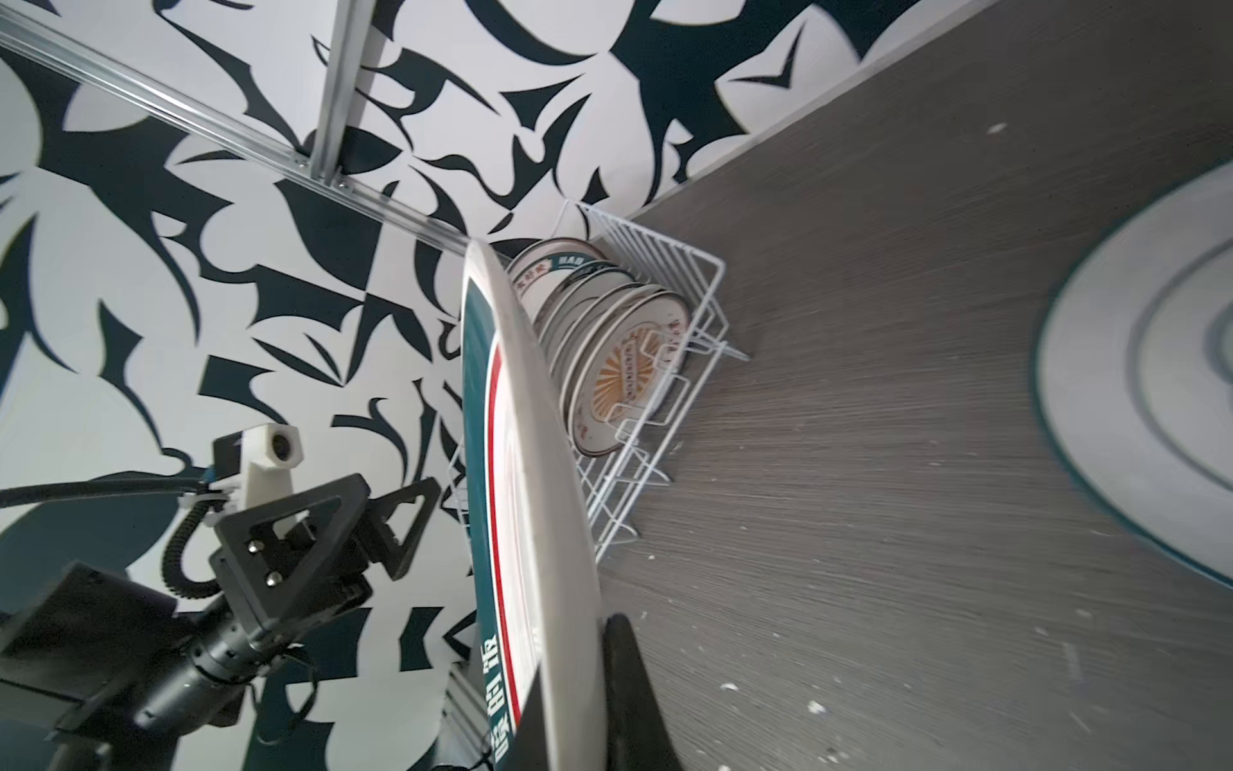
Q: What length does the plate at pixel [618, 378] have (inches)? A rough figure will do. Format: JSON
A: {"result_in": 7}
